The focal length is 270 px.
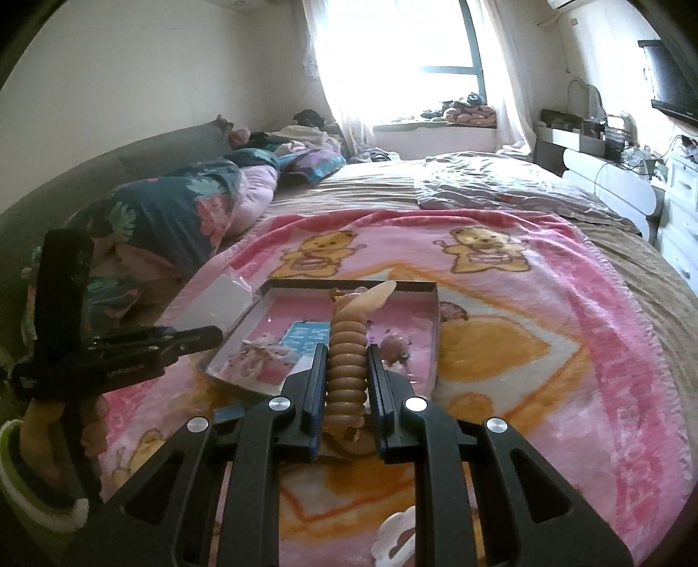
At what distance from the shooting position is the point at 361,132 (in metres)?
2.388

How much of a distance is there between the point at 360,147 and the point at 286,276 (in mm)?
2358

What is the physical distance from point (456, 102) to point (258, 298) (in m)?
2.808

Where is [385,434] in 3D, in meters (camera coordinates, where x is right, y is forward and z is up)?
(0.011, 0.068, -0.042)

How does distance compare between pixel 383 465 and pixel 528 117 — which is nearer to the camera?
pixel 383 465

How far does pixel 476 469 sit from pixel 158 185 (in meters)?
0.762

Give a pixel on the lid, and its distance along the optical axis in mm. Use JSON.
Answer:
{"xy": [349, 284], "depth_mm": 440}

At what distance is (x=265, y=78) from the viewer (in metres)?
2.229

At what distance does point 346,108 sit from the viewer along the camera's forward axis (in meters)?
2.268

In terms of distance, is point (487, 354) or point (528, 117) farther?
point (528, 117)

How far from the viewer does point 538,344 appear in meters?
0.288

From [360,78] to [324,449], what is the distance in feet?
9.947

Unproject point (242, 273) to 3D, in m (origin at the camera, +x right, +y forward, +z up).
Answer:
(-0.247, 0.605, 0.031)

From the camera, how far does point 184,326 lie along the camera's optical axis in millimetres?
198

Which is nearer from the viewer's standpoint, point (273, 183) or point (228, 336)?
point (228, 336)

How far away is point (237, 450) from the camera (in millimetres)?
54

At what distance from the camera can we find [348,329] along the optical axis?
0.123 meters

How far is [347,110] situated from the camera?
2278mm
